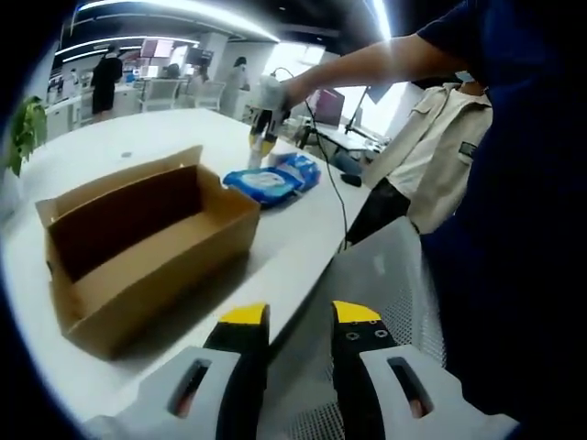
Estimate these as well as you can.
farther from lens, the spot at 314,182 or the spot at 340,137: spot at 340,137
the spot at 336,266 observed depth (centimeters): 34
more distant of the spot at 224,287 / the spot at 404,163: spot at 404,163
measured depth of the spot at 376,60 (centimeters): 25
